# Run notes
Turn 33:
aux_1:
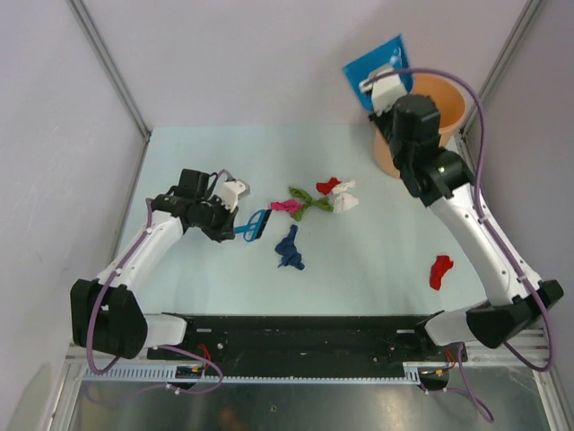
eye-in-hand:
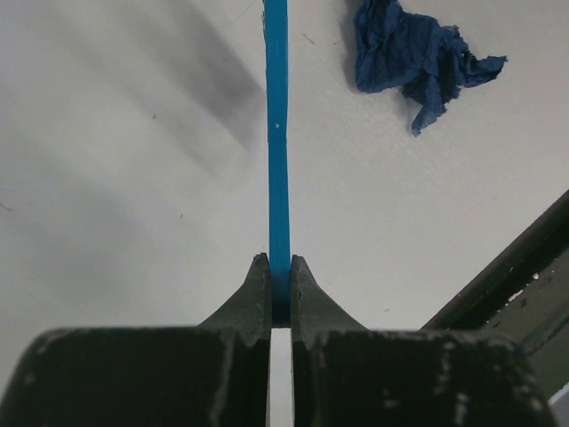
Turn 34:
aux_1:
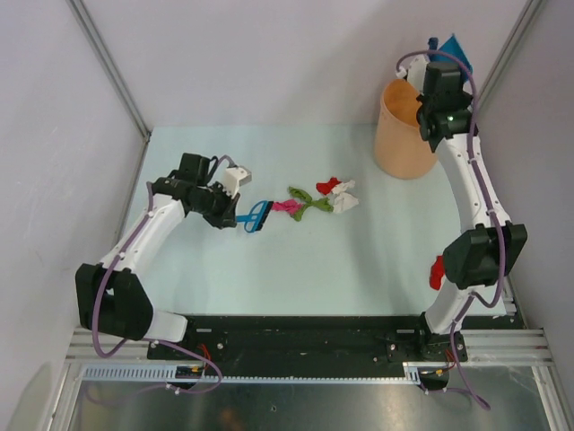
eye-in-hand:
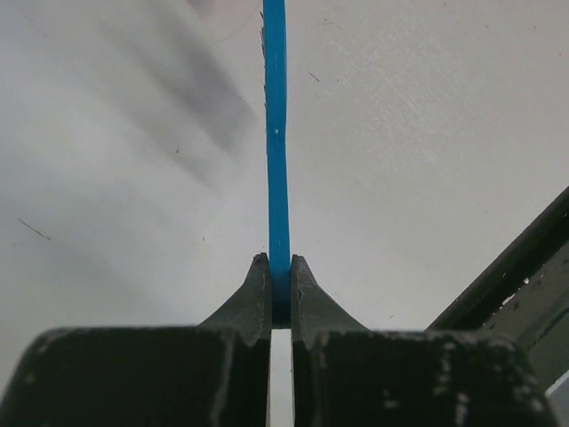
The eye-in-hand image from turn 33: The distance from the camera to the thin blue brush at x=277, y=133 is 0.134 metres.
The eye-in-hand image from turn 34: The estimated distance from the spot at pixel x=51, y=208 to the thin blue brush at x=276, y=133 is 0.212 metres.
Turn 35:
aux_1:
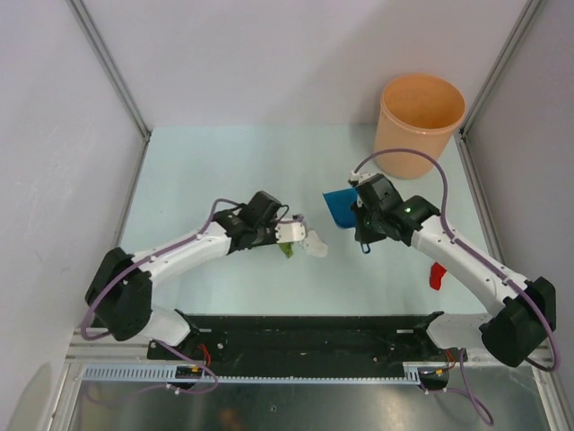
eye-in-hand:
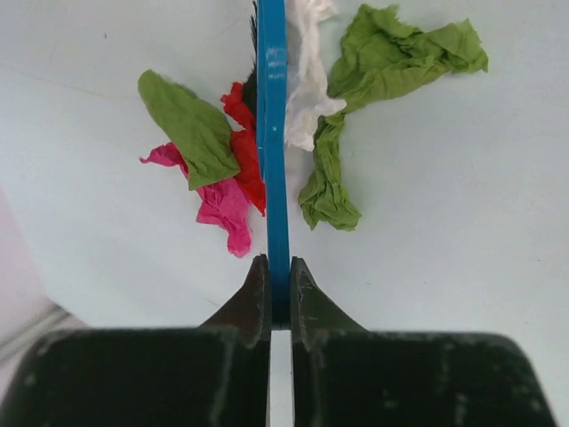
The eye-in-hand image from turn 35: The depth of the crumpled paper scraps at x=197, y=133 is 0.234 metres.
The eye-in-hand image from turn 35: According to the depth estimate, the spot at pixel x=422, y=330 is 0.035 metres from the camera.
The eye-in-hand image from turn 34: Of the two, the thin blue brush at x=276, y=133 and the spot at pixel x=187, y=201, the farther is the spot at pixel x=187, y=201.
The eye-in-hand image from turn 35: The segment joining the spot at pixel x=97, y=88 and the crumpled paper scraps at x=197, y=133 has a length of 0.125 metres.
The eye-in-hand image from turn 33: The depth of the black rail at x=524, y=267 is 0.311 metres.
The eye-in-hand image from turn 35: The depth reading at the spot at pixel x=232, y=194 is 0.259 metres.
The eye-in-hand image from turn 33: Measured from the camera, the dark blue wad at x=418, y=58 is 0.232 metres away.
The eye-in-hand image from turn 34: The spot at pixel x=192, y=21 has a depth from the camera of 0.242 metres.
